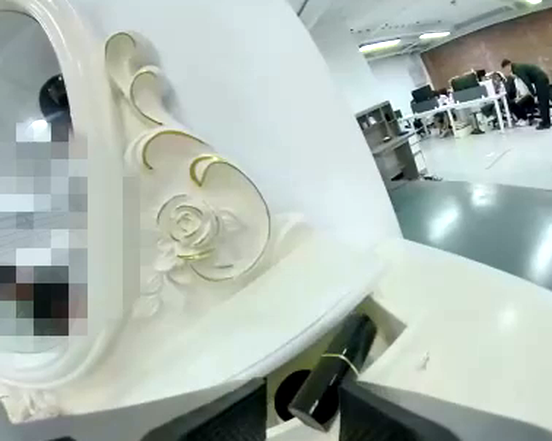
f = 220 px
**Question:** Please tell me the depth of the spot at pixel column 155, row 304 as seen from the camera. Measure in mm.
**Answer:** About 238 millimeters.

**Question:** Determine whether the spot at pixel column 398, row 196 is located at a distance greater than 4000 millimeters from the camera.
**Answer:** No.

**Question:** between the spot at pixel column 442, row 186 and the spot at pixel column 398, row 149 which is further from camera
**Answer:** The spot at pixel column 398, row 149.

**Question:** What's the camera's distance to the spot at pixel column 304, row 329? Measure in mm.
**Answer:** About 141 millimeters.

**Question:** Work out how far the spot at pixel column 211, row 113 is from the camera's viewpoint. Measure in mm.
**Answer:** About 242 millimeters.

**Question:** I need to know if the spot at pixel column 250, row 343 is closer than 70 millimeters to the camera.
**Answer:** No.

